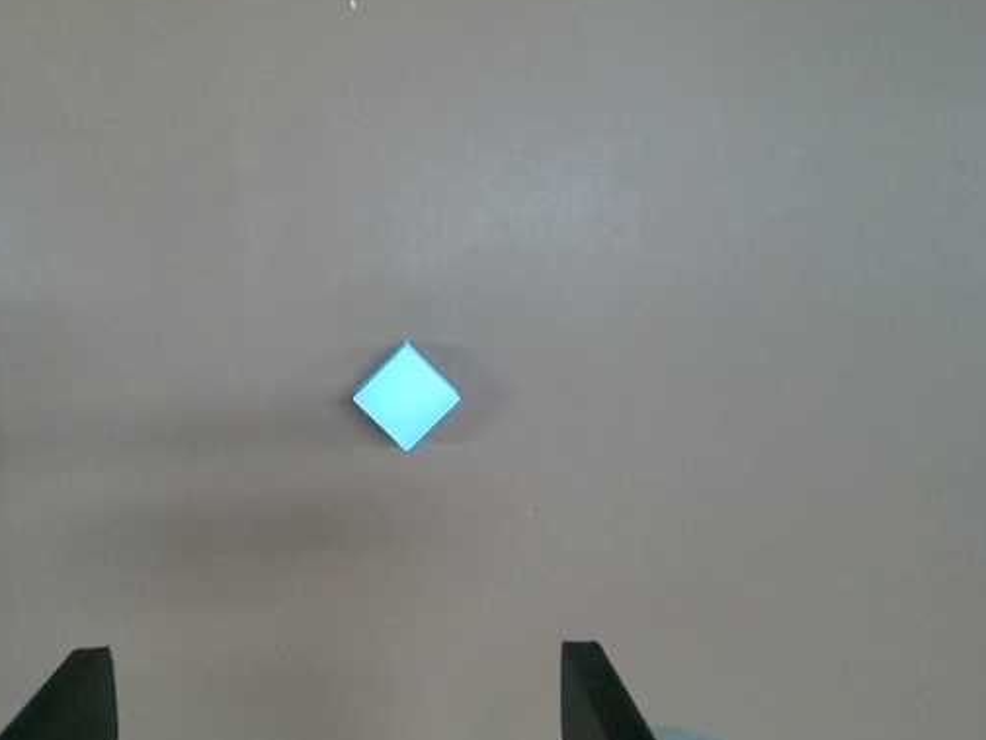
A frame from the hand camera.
if the hand moves 92 centimeters straight ahead, does it still fall short of the blue block located at column 405, row 397
A: Yes B: No
B

Relative to my gripper, is the blue block located at column 405, row 397 on the left or the right?
A: left B: right
B

